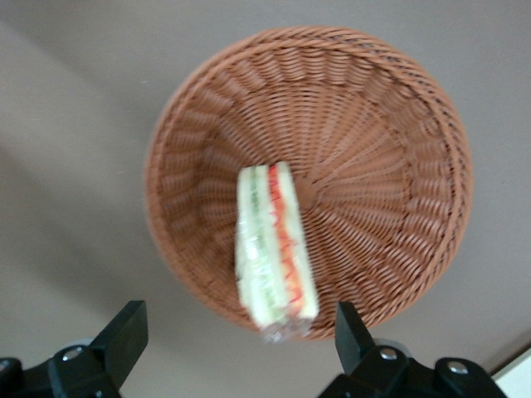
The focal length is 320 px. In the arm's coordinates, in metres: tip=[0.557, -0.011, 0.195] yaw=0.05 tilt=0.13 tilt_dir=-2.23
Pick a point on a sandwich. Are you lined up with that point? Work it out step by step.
Sandwich: pixel (275, 244)
Where the gripper would land: (263, 230)
Error right in the image ≈ 0.010 m
Error up in the image ≈ -0.009 m
Image right, in the arm's axes = (cos(yaw), sin(yaw)) = (cos(0.05), sin(0.05)) = (0.999, 0.050)
Image up, in the arm's axes = (-sin(yaw), cos(yaw)) = (-0.050, 0.999)
Move = error right · image right + error up · image up = 0.010 · (0.999, 0.050) + (-0.009) · (-0.050, 0.999) = (0.010, -0.008) m
Target = tip + move = (0.557, -0.011) + (0.010, -0.008) = (0.567, -0.019) m
Length of the move = √(0.010² + (-0.008)²) = 0.013 m
Lined up (within 0.02 m)? 0.013 < 0.02, so yes
